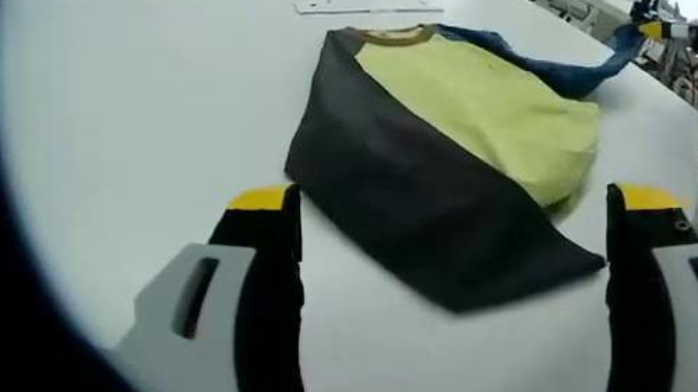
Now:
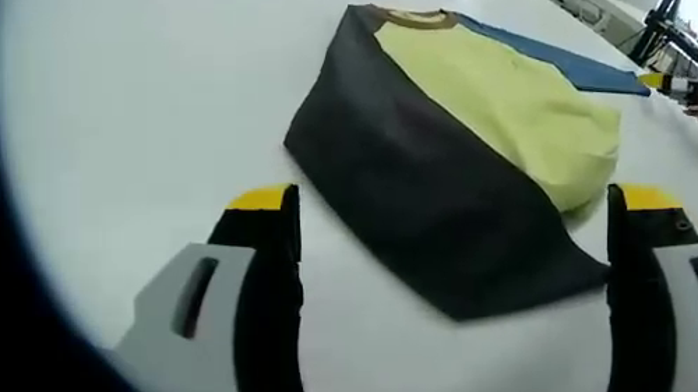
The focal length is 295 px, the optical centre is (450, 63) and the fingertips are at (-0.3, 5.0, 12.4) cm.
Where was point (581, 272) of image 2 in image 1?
[571, 262]
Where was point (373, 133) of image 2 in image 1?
[359, 147]
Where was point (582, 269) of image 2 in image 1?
[572, 260]
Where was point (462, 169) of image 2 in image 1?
[444, 174]
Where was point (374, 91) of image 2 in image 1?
[358, 109]
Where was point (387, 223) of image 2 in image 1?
[380, 227]
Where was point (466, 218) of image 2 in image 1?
[452, 218]
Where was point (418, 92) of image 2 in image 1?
[397, 106]
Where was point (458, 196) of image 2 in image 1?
[442, 198]
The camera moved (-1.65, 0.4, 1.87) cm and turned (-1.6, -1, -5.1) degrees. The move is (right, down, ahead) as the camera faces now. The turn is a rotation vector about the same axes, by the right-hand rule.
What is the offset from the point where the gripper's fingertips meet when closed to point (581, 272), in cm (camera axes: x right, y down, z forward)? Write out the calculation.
Same point in image 1: (571, 262)
Lens distortion: too large to triangulate
Estimated depth ≈ 14.9 cm
Right of the camera ≈ 9.0 cm
Down from the camera ≈ 14.3 cm
Offset = (right, down, depth) - fingertips = (9.0, 14.3, 14.9) - (-0.3, 5.0, 12.4) = (9.3, 9.3, 2.5) cm
If I closed now, would that point be between the fingertips? no
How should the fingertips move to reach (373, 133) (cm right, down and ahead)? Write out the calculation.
Same point in image 1: (359, 147)
Lens distortion: too large to triangulate
Estimated depth ≈ 19.7 cm
Right of the camera ≈ -5.4 cm
Down from the camera ≈ 4.8 cm
Offset = (right, down, depth) - fingertips = (-5.4, 4.8, 19.7) - (-0.3, 5.0, 12.4) = (-5.1, -0.2, 7.3) cm
If I closed now, would that point be between the fingertips? no
